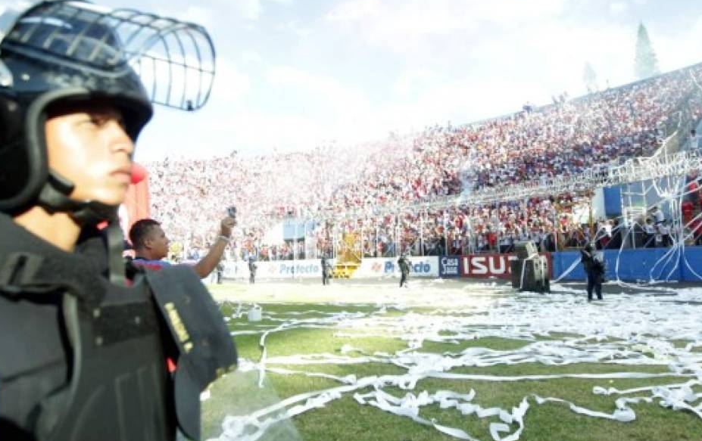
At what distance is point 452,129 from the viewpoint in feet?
133

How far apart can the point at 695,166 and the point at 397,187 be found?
19791 mm

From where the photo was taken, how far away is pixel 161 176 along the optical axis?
54831 millimetres

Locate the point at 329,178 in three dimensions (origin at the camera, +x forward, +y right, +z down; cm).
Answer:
(4188, -182, -355)

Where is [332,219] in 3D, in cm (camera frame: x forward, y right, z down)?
(2801, -100, -5)

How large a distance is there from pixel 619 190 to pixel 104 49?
73.1 ft

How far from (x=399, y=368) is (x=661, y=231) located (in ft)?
59.9

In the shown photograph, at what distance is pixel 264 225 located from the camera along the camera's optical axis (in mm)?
37387

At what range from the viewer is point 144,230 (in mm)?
4700

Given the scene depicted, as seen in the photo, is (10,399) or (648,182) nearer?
(10,399)

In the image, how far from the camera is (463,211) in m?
26.6

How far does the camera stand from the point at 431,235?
28.1 metres

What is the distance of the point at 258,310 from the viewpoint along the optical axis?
11.5m

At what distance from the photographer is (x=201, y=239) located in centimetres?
4302

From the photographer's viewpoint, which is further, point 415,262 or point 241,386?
point 415,262

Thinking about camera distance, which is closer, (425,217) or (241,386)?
(241,386)

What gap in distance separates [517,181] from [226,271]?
21.6m

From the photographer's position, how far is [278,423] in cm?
274

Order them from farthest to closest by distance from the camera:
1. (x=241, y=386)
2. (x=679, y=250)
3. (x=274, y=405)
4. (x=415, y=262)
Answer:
(x=415, y=262) → (x=679, y=250) → (x=241, y=386) → (x=274, y=405)

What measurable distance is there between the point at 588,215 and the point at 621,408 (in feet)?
61.9

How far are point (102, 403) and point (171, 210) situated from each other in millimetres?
51977

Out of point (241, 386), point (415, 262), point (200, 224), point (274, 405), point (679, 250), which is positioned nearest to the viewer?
point (274, 405)

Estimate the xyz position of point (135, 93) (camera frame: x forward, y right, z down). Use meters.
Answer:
(1.49, -0.64, -0.38)
